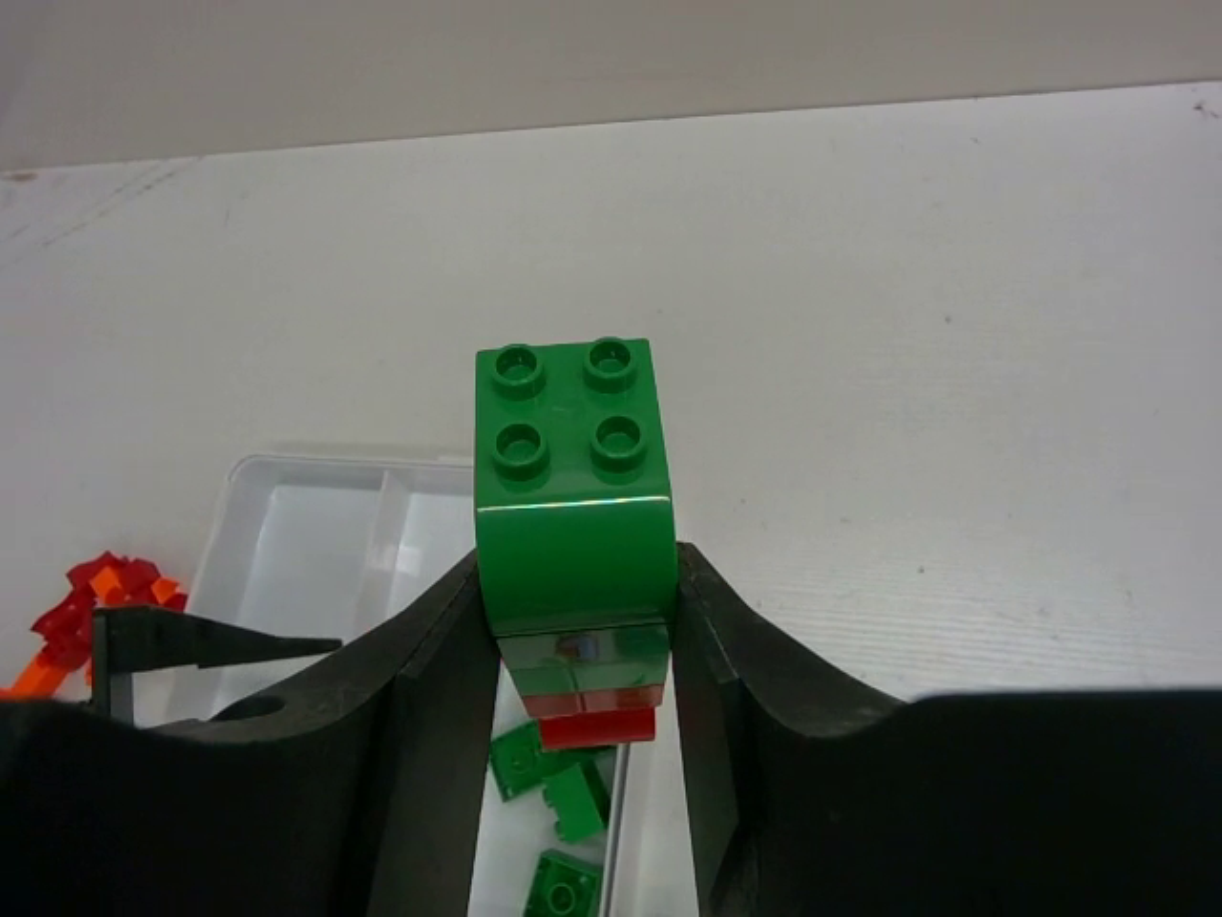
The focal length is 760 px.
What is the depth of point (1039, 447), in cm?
40.9
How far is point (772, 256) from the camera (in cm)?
48.5
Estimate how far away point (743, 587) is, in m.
0.41
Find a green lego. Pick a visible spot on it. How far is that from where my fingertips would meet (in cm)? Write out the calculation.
Where the fingertips would meet: at (588, 561), depth: about 14.9 cm
Green lego: at (575, 516), depth: about 12.0 cm
Ahead = object depth - fingertip depth = 12.0 - 14.9 = -2.9 cm
Right of the fingertips: about -0.1 cm
Down from the fingertips: about -1.1 cm
Total distance = sqrt(ahead^2 + right^2 + down^2) = sqrt((-2.9)^2 + (-0.1)^2 + (-1.1)^2) = 3.1 cm
